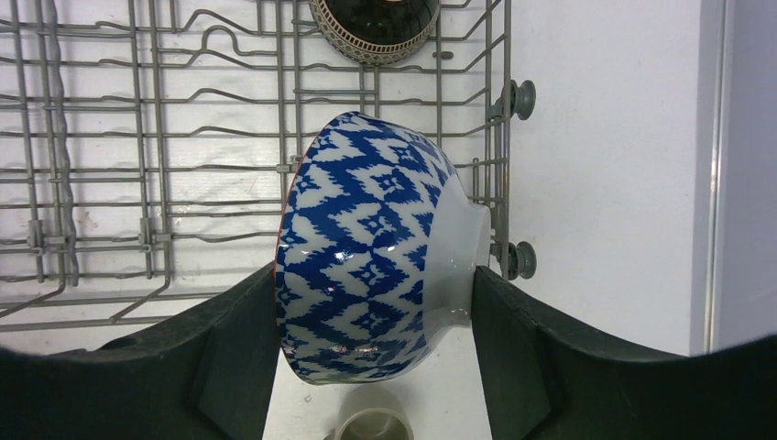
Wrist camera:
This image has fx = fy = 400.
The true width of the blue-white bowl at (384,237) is 6.5 cm.
